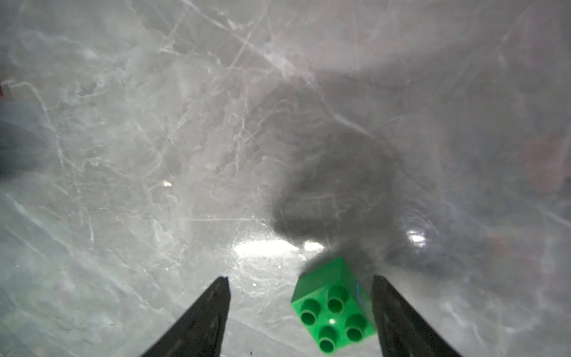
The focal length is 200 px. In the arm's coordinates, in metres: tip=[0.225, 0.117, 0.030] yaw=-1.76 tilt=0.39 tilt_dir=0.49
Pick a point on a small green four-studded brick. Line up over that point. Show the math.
Small green four-studded brick: pixel (334, 305)
Going straight down, the gripper lands at: (306, 258)
Error right in the picture ≈ 0.018 m
Error up in the picture ≈ -0.008 m
Picture right, in the arm's axes = (cos(yaw), sin(yaw)) = (cos(-1.76), sin(-1.76)) = (-0.188, -0.982)
Picture up, in the arm's axes = (-sin(yaw), cos(yaw)) = (0.982, -0.188)
Move = error right × picture right + error up × picture up = 0.018 × (-0.188, -0.982) + (-0.008) × (0.982, -0.188) = (-0.011, -0.016) m
Target = tip + move = (0.225, 0.117) + (-0.011, -0.016) = (0.214, 0.101) m
Distance to move = √((-0.011)² + (-0.016)²) = 0.019 m
Lined up to begin with (within 0.02 m)? 0.019 < 0.02, so yes
